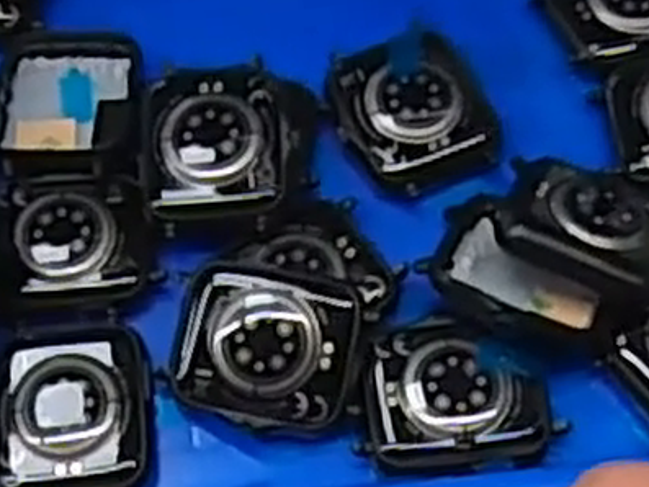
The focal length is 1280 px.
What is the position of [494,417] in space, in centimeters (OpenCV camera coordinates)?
(3.8, 3.9, 28.6)

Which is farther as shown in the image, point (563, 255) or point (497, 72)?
point (497, 72)

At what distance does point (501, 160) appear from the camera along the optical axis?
323mm

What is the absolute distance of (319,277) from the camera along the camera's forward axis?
0.295 m

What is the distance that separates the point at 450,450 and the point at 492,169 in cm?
7.6

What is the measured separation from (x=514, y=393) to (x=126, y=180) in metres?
0.106

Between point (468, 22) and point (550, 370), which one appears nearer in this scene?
point (550, 370)

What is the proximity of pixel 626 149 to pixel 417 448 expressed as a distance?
0.097 meters

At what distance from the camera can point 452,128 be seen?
0.322m

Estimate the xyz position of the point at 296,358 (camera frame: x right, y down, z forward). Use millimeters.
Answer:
(-6, 26, 287)

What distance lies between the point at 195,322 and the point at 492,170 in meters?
0.086

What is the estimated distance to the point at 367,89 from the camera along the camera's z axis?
1.072ft

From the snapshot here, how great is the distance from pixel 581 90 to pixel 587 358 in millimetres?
78

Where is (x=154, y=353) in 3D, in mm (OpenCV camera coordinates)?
(-40, 26, 300)

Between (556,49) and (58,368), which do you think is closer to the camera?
(58,368)

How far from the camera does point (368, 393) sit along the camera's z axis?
11.48 inches

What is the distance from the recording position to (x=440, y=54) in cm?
33.1

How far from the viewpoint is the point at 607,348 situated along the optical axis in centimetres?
29.7

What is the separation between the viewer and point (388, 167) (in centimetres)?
31.9

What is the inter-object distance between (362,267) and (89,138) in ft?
0.257

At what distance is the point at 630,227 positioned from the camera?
30.1 centimetres
